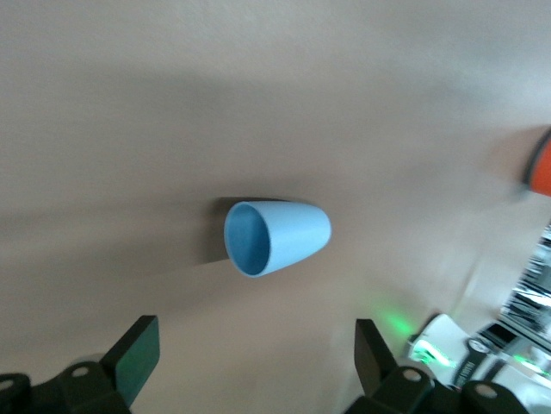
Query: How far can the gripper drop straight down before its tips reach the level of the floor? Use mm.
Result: 189 mm
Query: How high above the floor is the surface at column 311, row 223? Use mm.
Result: 56 mm
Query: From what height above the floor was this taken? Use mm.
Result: 287 mm
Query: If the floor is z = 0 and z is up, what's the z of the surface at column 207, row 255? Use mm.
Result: 0 mm
